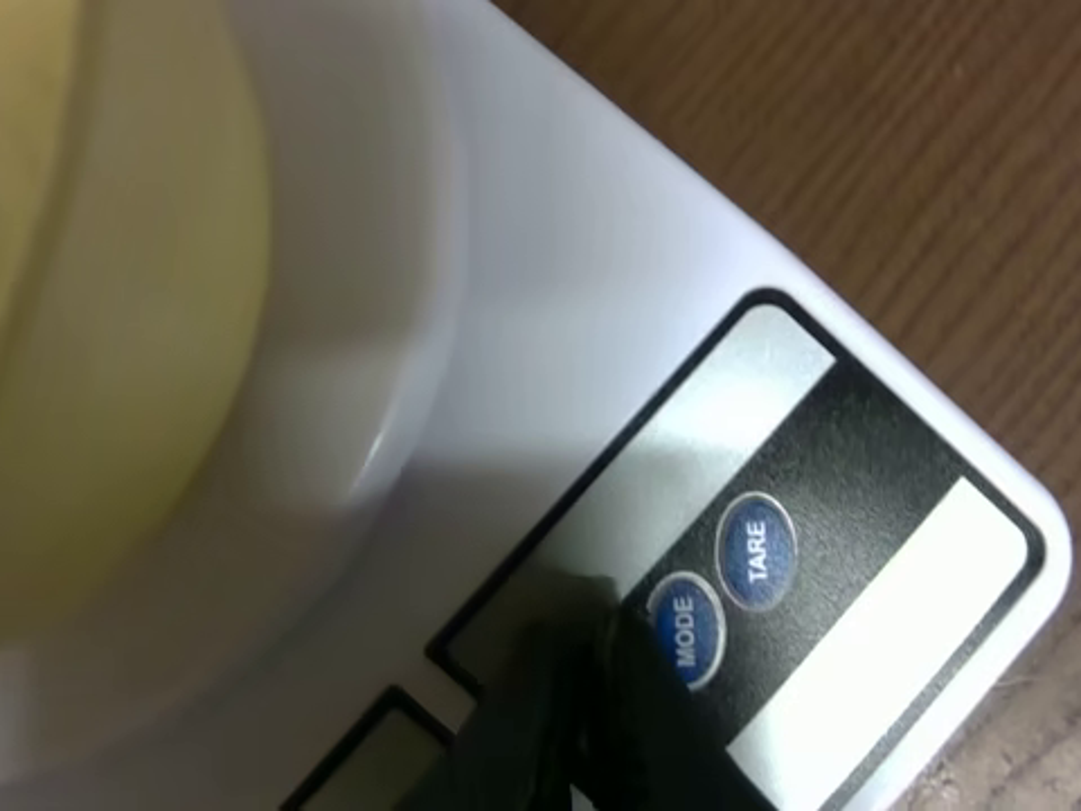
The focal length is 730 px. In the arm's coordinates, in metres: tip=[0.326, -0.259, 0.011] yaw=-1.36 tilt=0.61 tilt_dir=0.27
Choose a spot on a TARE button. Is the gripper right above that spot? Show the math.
TARE button: pixel (757, 555)
Where the gripper would land: (584, 663)
Offset right in the image ≈ 0.024 m
Offset up in the image ≈ 0.014 m
Image right, in the arm's axes = (cos(yaw), sin(yaw)) = (cos(-1.36), sin(-1.36)) = (0.209, -0.978)
Image up, in the arm's axes = (-sin(yaw), cos(yaw)) = (0.978, 0.209)
Move = offset right · image right + offset up · image up = 0.024 · (0.209, -0.978) + 0.014 · (0.978, 0.209) = (0.019, -0.021) m
Target = tip + move = (0.326, -0.259) + (0.019, -0.021) = (0.345, -0.280) m
Distance to move = √(0.019² + (-0.021)²) = 0.028 m
Lined up (within 0.02 m)? 0.028 ≥ 0.02, so no
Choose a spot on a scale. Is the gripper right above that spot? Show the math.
Scale: pixel (658, 429)
Where the gripper would land: (584, 663)
Offset right in the image ≈ 0.010 m
Offset up in the image ≈ 0.031 m
Image right, in the arm's axes = (cos(yaw), sin(yaw)) = (cos(-1.36), sin(-1.36)) = (0.209, -0.978)
Image up, in the arm's axes = (-sin(yaw), cos(yaw)) = (0.978, 0.209)
Move = offset right · image right + offset up · image up = 0.010 · (0.209, -0.978) + 0.031 · (0.978, 0.209) = (0.032, -0.003) m
Target = tip + move = (0.326, -0.259) + (0.032, -0.003) = (0.358, -0.262) m
Distance to move = √(0.032² + (-0.003)²) = 0.032 m
Lined up (within 0.02 m)? 0.032 ≥ 0.02, so no
